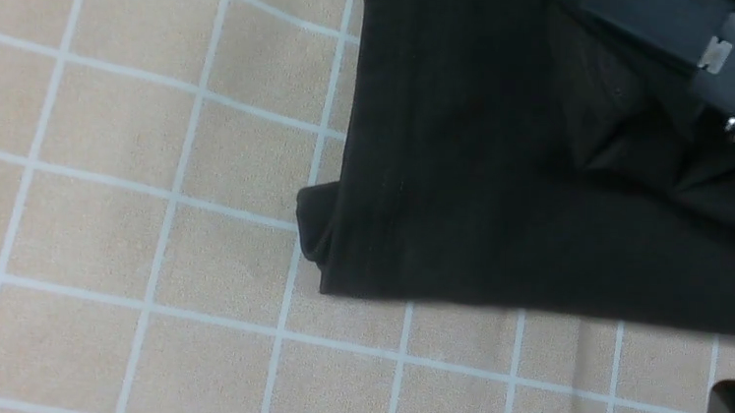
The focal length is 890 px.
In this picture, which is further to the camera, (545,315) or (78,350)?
(545,315)

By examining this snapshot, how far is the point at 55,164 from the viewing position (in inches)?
12.50

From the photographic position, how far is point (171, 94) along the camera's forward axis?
331 mm

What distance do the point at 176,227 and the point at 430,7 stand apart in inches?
5.22

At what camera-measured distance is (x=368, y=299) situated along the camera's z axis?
33.9 cm

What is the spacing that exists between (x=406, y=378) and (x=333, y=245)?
0.202ft

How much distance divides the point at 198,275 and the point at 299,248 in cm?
3.8

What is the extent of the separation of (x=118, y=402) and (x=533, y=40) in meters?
0.213

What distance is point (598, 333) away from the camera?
36.5 cm

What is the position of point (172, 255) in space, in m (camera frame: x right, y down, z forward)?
(-0.069, 0.017, 0.322)

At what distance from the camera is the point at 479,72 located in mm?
359

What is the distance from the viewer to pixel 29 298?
0.308 meters

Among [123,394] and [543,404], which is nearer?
[123,394]

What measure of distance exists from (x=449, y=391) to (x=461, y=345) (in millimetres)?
19

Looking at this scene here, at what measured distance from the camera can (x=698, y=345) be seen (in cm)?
37.8

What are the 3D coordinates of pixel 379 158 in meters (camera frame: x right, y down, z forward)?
(0.005, -0.018, 0.337)

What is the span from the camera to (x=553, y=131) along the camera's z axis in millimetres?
363

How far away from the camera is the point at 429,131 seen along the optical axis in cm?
34.8

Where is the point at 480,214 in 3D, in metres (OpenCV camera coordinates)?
(0.044, 0.003, 0.345)

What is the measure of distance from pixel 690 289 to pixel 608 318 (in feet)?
0.118
